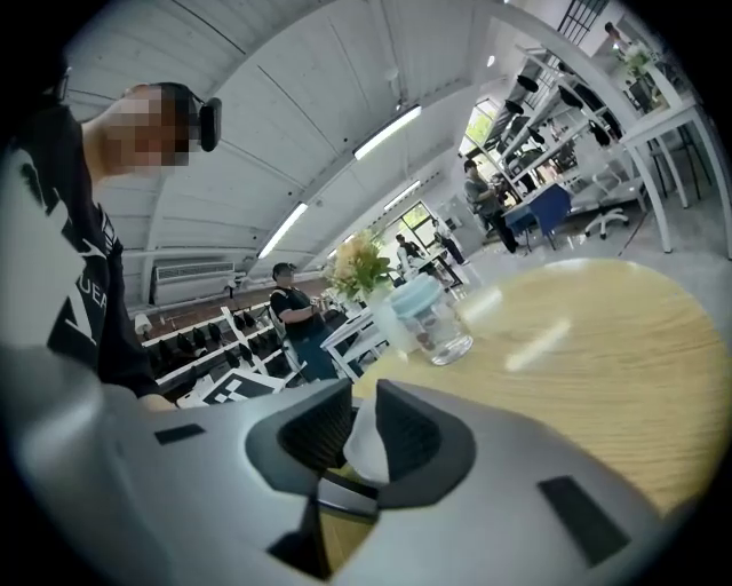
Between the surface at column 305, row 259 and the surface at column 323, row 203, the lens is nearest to the surface at column 323, row 203.
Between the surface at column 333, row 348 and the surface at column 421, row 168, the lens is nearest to the surface at column 333, row 348.
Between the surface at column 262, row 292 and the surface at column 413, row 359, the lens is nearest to the surface at column 413, row 359.
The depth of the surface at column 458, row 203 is 4.59 meters.
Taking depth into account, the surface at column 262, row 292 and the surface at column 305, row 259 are 1.50 meters apart.
